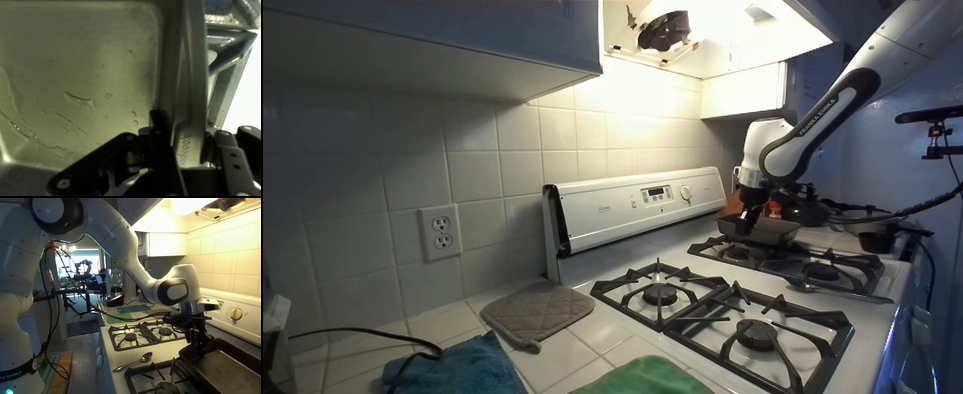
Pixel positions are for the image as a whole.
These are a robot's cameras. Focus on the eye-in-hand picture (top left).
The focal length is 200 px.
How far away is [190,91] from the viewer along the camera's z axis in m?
0.112

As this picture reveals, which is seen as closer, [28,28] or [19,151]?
[28,28]

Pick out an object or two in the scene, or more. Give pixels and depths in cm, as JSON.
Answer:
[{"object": "baking tray", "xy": [59, 54], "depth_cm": 17.2}]

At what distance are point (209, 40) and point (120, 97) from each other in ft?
0.324

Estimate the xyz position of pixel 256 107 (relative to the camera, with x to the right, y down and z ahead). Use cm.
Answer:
(14.2, 1.1, 22.9)

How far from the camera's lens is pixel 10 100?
0.203 meters

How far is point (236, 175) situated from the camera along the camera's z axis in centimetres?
8.1

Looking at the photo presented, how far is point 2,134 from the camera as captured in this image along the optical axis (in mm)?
228

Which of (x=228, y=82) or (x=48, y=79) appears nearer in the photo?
(x=48, y=79)

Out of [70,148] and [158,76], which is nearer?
[158,76]

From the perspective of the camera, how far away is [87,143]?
213 millimetres

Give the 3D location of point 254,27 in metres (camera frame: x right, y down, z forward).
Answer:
(0.107, -0.061, 0.176)

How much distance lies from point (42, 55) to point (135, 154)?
0.396 feet

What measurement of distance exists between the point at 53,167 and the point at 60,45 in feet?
0.495

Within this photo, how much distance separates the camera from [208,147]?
0.104m

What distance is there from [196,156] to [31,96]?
0.550ft

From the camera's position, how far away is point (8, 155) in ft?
0.792

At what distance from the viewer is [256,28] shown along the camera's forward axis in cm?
17.6
